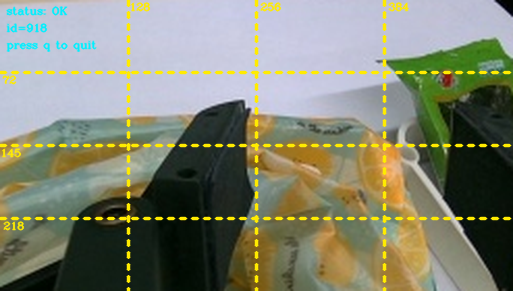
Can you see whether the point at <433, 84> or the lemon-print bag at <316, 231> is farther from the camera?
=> the point at <433, 84>
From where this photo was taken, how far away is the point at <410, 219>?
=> 9.6in
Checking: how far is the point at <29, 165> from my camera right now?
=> 8.0in
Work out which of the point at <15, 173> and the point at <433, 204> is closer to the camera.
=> the point at <15, 173>
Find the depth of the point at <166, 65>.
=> 13.0in
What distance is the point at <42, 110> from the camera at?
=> 11.1in
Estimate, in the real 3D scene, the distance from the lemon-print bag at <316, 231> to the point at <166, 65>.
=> 7.3in
